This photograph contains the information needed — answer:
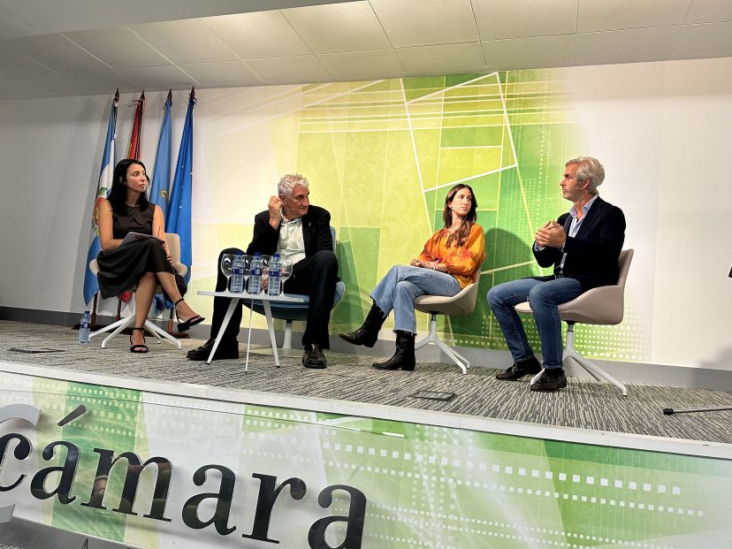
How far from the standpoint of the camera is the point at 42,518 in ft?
6.76

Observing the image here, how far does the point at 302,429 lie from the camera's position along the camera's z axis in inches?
77.2

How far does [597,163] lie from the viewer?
319 cm

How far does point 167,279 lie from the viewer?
3672 millimetres

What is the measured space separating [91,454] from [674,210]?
397 cm

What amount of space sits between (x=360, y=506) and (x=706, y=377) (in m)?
3.19

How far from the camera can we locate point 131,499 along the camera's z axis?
1963mm

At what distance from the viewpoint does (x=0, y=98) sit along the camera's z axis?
20.0 feet

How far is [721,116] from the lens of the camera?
13.2ft

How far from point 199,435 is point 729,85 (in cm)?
423

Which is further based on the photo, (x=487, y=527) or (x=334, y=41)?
(x=334, y=41)

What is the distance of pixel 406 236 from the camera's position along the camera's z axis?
466 centimetres

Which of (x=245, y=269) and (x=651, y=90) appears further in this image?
(x=651, y=90)

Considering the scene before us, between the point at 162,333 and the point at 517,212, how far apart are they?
2.78m

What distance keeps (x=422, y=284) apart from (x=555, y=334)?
96 centimetres

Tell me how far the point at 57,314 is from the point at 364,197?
3.35m

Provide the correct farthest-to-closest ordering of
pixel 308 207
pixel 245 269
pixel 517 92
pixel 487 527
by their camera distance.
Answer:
pixel 517 92
pixel 308 207
pixel 245 269
pixel 487 527

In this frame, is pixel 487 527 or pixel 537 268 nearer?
pixel 487 527

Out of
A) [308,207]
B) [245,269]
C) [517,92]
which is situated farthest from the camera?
[517,92]

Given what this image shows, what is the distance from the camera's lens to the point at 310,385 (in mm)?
2522

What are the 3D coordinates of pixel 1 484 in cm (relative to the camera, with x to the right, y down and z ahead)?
(-137, 79, 214)

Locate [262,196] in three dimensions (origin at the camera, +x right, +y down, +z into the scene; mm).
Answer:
(-925, -693, 5058)

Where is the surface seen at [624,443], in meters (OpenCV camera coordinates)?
(0.78, 0.51, 1.71)
